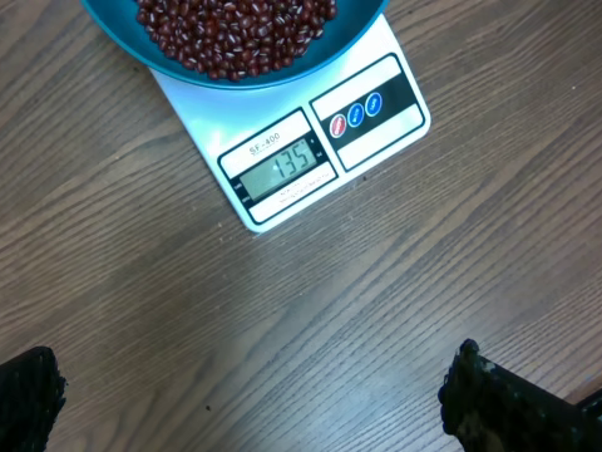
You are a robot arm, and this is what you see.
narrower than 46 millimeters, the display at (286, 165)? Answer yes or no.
Yes.

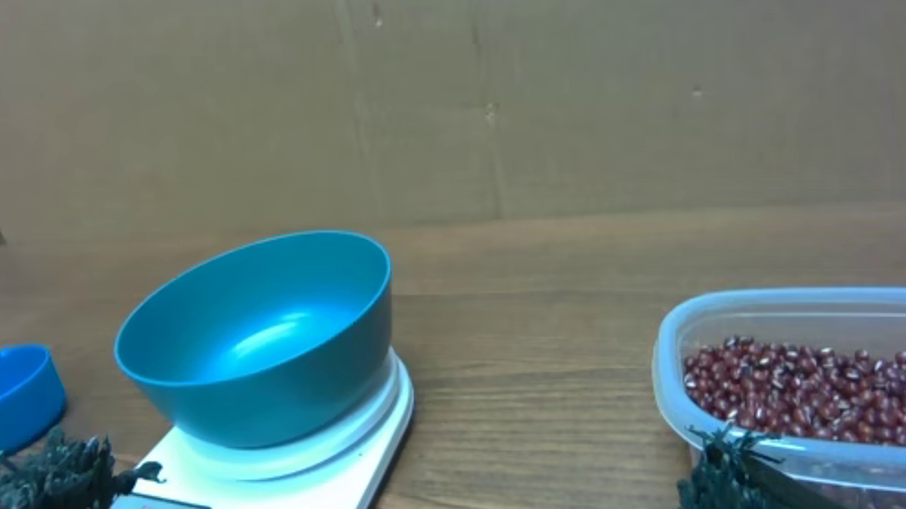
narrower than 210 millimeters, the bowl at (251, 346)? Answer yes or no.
Yes.

